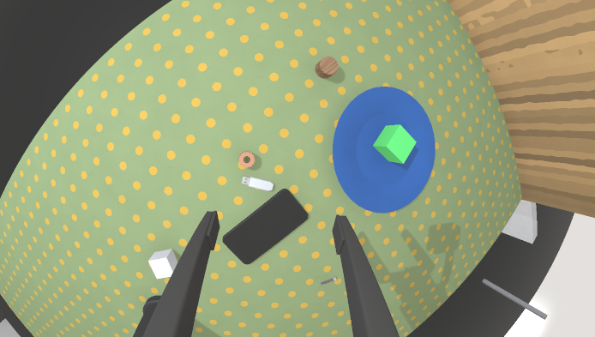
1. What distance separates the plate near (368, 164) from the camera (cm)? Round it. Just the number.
42
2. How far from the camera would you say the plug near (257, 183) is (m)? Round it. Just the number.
0.38
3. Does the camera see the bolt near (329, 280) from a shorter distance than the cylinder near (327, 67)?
nope
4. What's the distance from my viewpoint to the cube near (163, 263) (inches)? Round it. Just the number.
13
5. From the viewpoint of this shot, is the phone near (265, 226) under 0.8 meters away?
yep
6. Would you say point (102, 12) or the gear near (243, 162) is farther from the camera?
point (102, 12)
